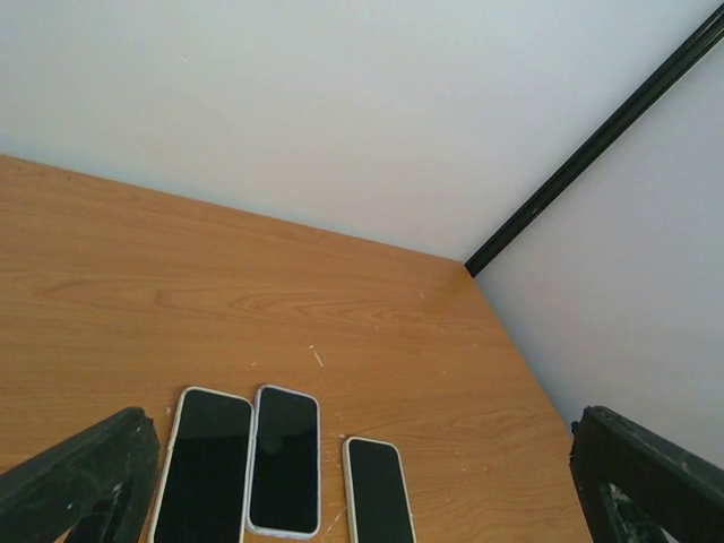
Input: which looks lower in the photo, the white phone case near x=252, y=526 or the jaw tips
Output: the white phone case near x=252, y=526
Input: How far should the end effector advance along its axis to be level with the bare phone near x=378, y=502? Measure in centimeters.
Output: approximately 25.2 centimetres
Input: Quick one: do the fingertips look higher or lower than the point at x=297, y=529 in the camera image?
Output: higher
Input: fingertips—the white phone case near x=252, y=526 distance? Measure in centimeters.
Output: approximately 35.8 centimetres
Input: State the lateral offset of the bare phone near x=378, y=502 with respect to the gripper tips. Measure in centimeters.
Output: right 1.7 centimetres
